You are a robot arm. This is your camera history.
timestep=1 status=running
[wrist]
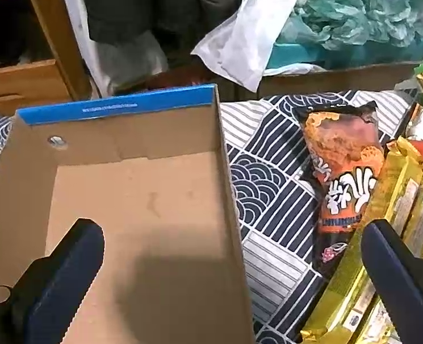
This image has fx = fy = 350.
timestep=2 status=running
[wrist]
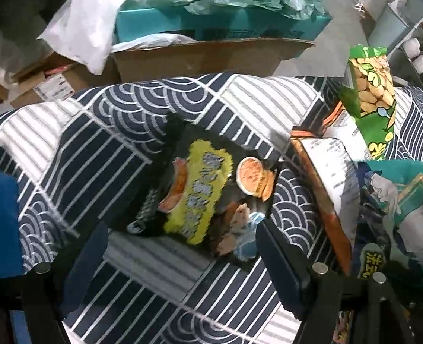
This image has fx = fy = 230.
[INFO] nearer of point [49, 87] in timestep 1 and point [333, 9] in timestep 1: point [333, 9] in timestep 1
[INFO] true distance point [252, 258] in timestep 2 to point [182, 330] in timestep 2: 7.4cm
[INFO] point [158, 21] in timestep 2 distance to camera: 21.7cm
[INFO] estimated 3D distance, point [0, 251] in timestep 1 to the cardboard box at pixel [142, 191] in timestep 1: 17.7cm
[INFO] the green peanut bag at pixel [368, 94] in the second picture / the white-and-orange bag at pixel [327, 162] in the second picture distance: 7.1cm
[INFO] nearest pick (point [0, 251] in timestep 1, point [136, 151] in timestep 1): point [0, 251] in timestep 1
